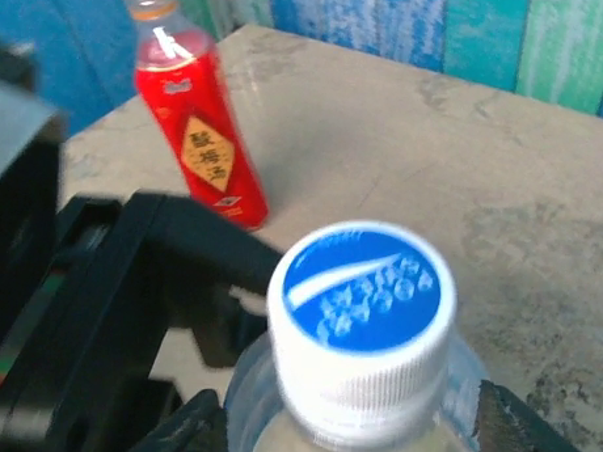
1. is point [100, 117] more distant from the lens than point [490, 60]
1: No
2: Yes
2
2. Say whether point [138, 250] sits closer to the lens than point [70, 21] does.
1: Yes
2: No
1
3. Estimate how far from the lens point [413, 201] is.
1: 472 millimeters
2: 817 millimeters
1
